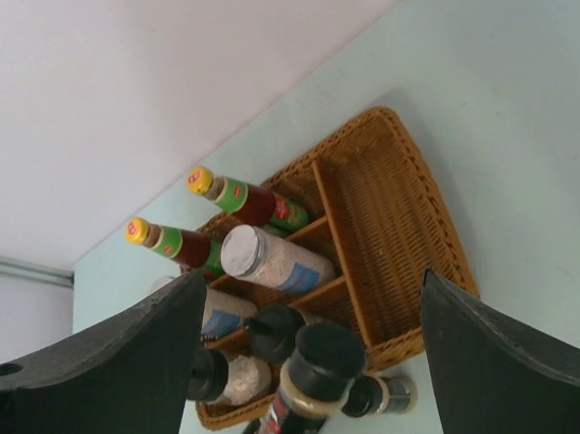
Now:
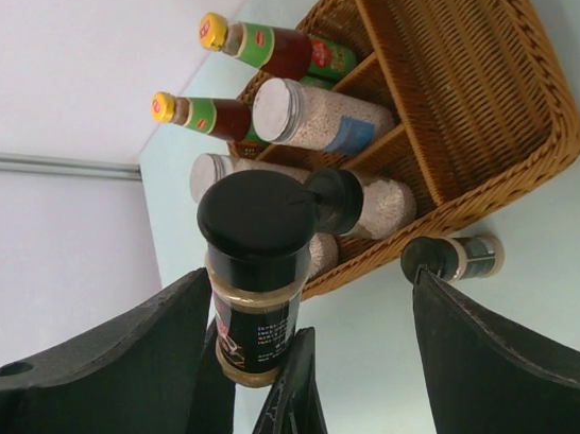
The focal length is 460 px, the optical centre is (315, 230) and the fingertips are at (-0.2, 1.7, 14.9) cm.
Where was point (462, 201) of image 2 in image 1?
[387, 345]
